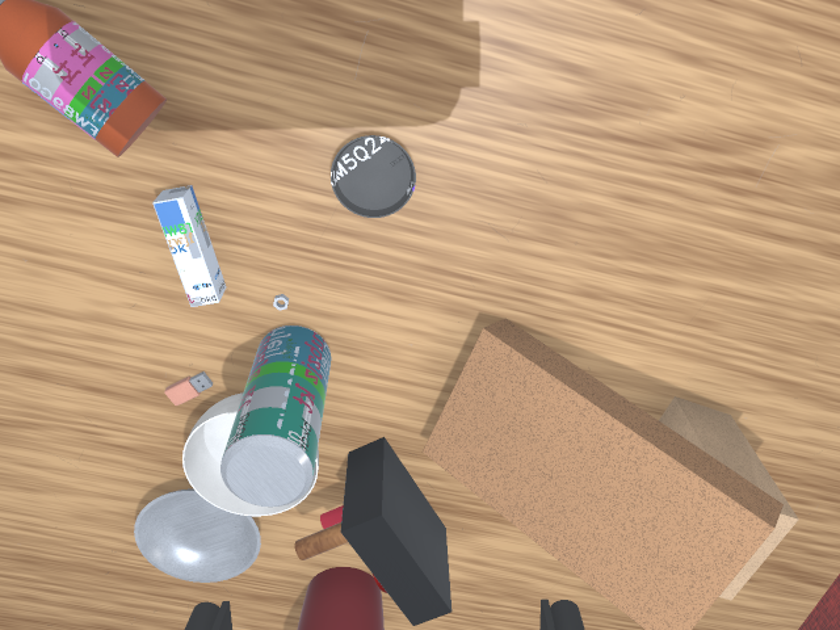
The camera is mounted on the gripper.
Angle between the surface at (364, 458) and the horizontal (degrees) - 90 degrees
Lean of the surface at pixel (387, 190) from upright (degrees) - 90 degrees
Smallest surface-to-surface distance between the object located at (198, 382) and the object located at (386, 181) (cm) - 17 cm
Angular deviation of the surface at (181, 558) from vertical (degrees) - 47 degrees
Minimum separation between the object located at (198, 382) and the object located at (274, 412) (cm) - 4 cm
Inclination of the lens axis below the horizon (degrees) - 61 degrees
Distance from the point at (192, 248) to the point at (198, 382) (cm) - 12 cm
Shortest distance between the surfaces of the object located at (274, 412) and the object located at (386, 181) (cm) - 10 cm
